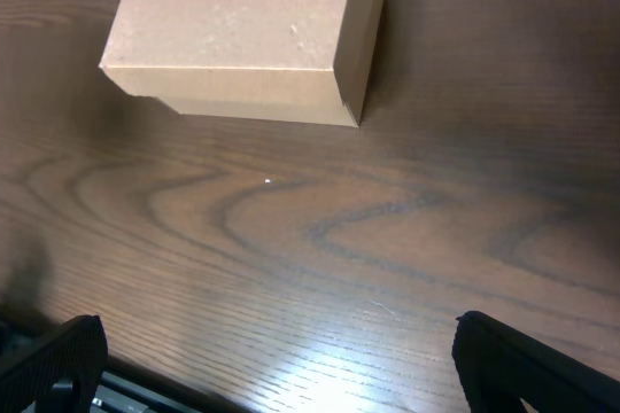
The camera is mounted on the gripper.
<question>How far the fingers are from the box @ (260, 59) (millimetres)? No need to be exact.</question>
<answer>197 mm</answer>
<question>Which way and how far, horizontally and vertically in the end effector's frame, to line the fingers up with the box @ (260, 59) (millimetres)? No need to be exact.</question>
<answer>left by 11 mm, up by 57 mm</answer>
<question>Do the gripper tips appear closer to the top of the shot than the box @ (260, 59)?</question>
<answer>no</answer>
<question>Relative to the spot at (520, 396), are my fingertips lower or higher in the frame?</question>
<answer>higher</answer>
